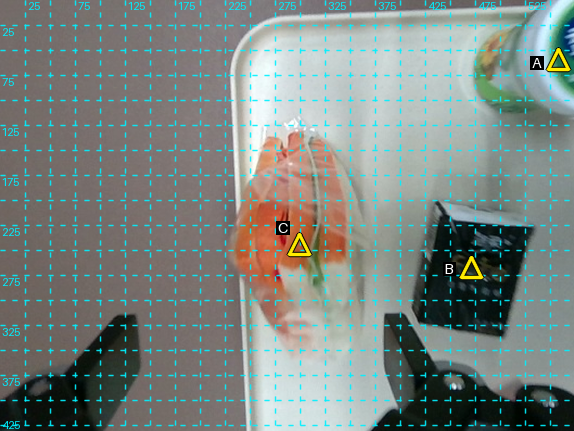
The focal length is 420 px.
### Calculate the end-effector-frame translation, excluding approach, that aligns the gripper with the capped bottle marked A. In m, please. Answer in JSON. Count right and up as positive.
{"right_m": 0.12, "up_m": 0.10}

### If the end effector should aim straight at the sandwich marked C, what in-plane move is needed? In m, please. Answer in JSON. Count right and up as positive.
{"right_m": 0.01, "up_m": 0.02}

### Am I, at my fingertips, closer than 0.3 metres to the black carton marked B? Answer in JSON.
{"estimate": true}

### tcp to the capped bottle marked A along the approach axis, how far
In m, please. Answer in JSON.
{"estimate_m": 0.03}

